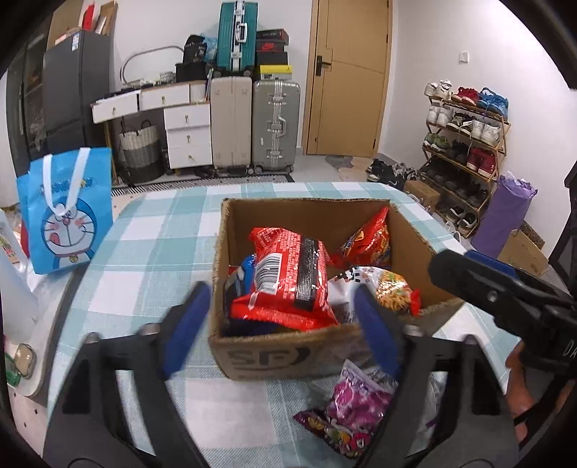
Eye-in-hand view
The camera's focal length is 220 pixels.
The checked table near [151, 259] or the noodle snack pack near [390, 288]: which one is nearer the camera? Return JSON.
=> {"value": "noodle snack pack"}
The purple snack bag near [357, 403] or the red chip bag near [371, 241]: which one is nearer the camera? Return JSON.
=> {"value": "purple snack bag"}
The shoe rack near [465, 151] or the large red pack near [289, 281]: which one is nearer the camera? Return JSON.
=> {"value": "large red pack"}
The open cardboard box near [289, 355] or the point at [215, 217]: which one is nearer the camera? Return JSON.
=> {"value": "open cardboard box near [289, 355]"}
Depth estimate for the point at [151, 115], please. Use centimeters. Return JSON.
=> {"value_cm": 159.7}
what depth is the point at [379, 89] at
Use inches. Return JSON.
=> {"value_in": 78.9}
